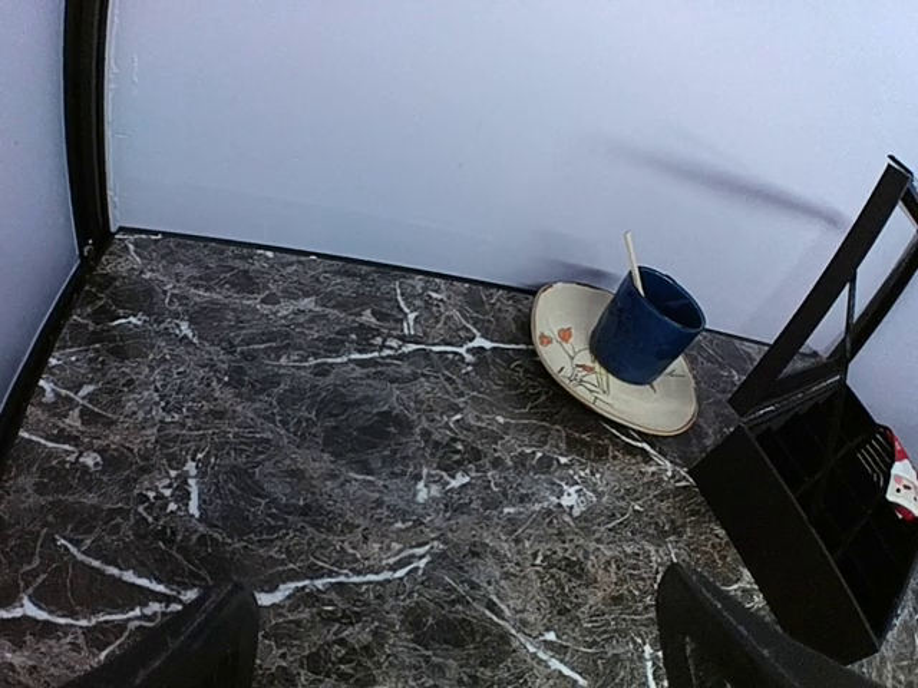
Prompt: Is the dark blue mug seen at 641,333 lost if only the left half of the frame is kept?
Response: yes

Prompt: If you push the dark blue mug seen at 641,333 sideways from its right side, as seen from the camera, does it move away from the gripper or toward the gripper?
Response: toward the gripper

